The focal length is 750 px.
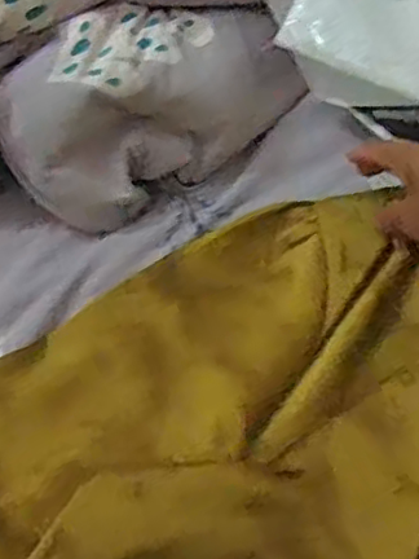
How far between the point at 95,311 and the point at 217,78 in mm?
203

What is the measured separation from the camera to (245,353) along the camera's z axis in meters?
0.519

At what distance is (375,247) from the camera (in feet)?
1.833

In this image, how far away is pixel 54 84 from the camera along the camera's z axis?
0.516 meters

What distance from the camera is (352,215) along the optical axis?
575 mm

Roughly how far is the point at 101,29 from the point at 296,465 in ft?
1.071

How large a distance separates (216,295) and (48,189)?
0.148 metres

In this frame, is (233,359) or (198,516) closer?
(198,516)

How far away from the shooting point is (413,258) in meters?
0.552

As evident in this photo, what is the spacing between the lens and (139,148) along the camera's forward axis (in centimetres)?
56.0

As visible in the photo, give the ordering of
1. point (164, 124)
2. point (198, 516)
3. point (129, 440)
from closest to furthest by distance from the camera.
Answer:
point (198, 516) → point (129, 440) → point (164, 124)

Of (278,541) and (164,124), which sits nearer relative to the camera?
(278,541)

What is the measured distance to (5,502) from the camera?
1.547 feet

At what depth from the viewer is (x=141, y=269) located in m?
0.555

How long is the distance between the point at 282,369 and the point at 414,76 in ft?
0.823

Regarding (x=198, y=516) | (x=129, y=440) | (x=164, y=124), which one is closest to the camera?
(x=198, y=516)

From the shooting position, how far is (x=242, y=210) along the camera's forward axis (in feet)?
1.957

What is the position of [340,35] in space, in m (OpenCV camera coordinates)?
(0.104, -0.193, 0.583)

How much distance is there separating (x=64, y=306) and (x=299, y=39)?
274 mm

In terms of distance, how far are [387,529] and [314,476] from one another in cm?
5.7

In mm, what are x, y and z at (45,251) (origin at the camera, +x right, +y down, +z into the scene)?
(-126, -22, 573)

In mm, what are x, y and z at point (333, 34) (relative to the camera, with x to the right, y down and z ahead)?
(98, -194, 583)
